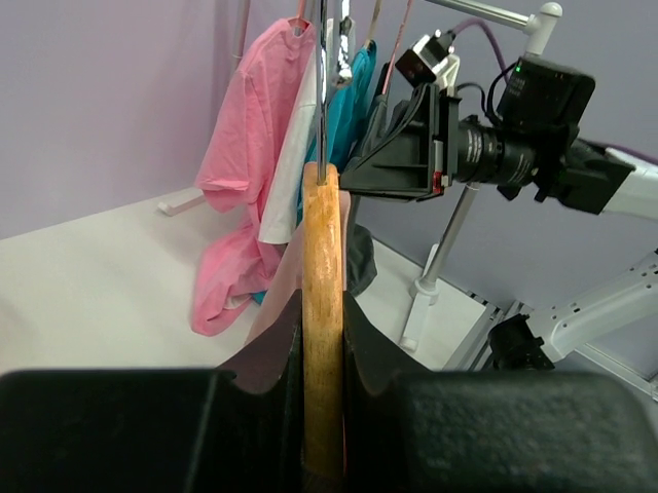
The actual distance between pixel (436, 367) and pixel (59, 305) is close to 615 mm.
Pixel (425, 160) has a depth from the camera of 349 mm.
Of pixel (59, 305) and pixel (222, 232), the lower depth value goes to pixel (59, 305).
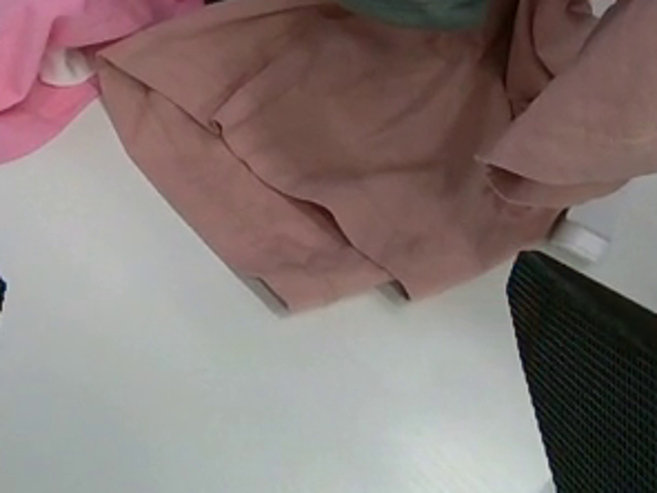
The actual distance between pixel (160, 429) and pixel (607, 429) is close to 309 mm.
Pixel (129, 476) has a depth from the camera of 385 mm.
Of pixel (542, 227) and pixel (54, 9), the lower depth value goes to pixel (54, 9).
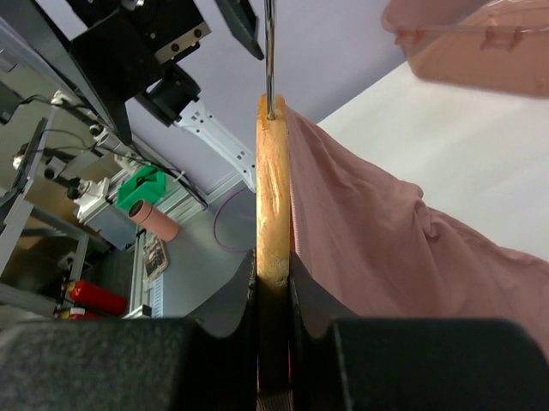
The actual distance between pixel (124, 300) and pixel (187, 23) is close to 2526 mm.
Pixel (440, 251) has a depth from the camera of 463 mm.
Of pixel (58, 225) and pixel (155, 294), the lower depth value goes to pixel (155, 294).
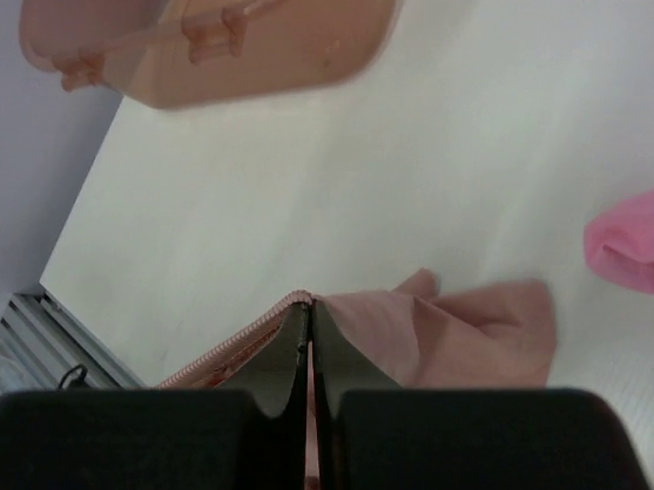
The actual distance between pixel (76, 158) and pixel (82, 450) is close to 736 mm.
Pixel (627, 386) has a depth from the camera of 311 mm.
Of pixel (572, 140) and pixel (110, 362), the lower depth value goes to pixel (572, 140).
